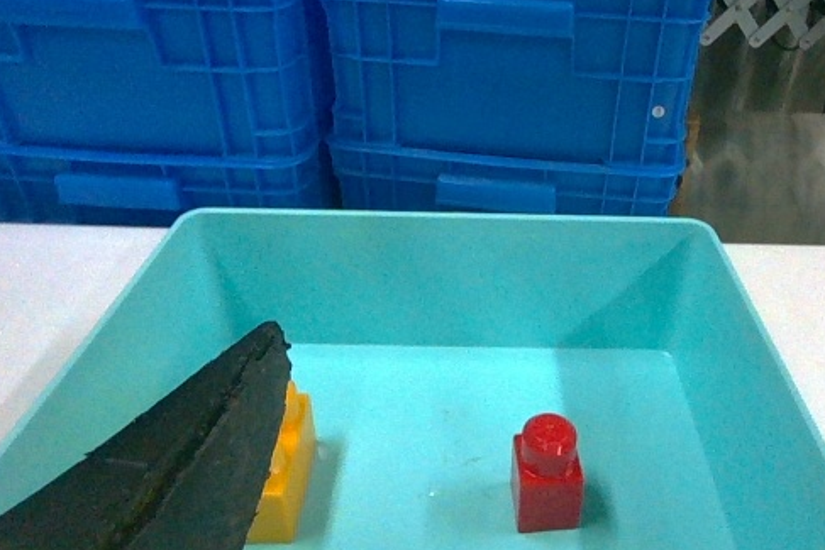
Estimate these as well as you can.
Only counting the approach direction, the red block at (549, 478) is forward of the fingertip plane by 5.2 inches.
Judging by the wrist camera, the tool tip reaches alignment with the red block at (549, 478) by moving down.
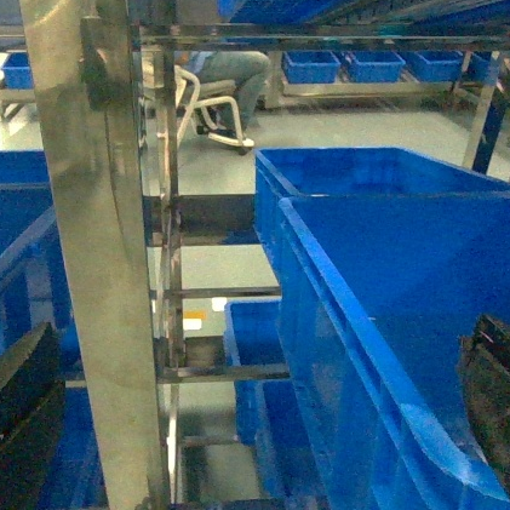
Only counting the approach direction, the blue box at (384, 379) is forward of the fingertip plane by 4.3 inches.
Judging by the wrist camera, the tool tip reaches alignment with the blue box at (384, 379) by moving down.
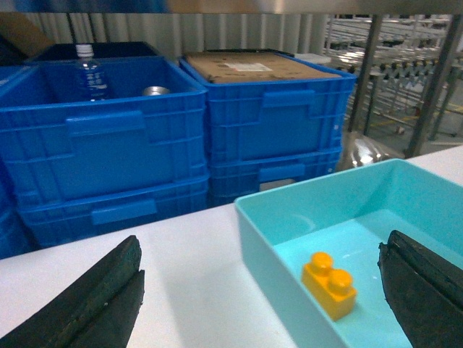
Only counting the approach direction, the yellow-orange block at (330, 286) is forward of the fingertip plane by 5.6 inches.
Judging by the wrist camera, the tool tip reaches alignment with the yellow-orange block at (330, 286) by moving down.
